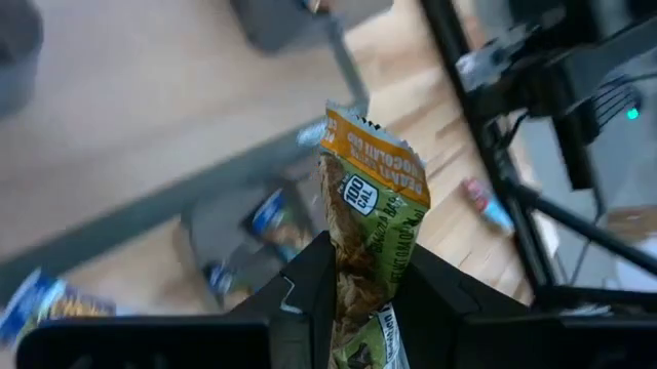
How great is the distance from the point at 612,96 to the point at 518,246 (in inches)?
19.48

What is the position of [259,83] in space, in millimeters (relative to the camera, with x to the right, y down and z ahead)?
(-68, -99, 314)

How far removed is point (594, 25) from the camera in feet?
2.111

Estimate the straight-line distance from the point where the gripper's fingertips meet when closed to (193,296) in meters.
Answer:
0.193

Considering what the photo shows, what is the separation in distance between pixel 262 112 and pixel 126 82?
11.0cm

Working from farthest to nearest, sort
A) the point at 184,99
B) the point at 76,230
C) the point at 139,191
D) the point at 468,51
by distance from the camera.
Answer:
the point at 468,51 → the point at 184,99 → the point at 139,191 → the point at 76,230

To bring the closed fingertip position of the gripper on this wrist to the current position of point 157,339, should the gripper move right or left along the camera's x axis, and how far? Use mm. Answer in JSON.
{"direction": "left", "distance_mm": 29}

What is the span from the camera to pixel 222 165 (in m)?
0.279

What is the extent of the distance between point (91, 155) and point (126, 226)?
54mm

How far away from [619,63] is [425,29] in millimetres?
257

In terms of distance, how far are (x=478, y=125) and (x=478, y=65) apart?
10.1cm

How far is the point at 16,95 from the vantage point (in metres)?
0.204

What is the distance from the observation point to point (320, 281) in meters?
0.071

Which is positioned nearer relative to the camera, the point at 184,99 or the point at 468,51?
the point at 184,99

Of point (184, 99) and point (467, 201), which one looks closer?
point (184, 99)

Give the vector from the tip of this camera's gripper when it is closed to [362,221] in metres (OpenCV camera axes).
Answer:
(-0.002, -0.010, -0.025)

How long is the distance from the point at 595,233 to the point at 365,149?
567mm

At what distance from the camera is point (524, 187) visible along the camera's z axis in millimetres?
548

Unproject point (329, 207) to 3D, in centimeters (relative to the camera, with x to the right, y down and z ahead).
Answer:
(-0.1, 0.5, 9.1)

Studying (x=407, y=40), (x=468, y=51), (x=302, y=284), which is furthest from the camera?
(x=468, y=51)

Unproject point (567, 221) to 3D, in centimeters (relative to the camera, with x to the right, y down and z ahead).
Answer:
(37.0, 5.4, 51.7)

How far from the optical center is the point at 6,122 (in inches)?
7.92

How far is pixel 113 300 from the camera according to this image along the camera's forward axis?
0.220 m

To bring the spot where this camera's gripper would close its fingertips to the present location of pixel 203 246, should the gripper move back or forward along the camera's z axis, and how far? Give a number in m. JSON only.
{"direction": "forward", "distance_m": 0.149}

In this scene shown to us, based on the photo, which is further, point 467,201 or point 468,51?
point 468,51

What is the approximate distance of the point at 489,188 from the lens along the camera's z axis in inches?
21.62

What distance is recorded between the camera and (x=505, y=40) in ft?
2.006
